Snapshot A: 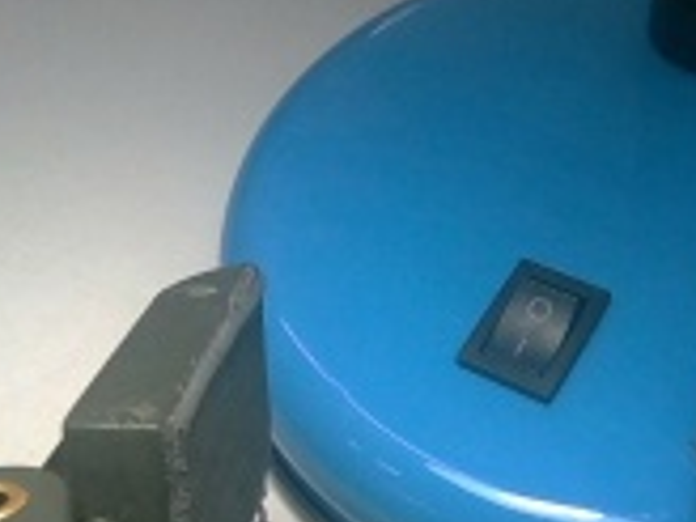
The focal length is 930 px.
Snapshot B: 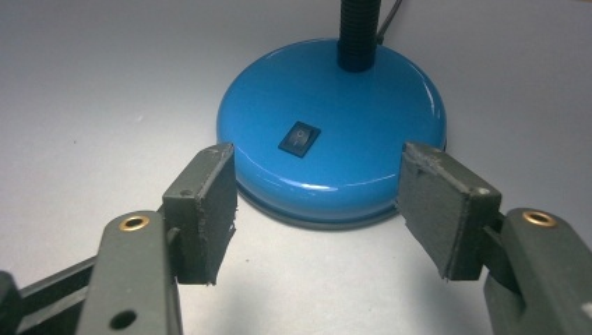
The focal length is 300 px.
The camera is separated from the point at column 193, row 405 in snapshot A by 75mm.
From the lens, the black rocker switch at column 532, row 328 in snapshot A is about 132mm away.
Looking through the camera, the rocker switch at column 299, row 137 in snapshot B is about 164mm away.
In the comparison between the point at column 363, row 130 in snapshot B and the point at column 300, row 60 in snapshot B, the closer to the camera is the point at column 363, row 130 in snapshot B.
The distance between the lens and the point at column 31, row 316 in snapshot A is 182mm.
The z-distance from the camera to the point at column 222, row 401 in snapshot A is 84mm.
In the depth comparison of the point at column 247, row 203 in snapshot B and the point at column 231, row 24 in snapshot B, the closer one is the point at column 247, row 203 in snapshot B.
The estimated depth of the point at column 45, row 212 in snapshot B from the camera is 180mm.
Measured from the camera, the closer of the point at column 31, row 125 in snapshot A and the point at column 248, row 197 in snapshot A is the point at column 248, row 197 in snapshot A.
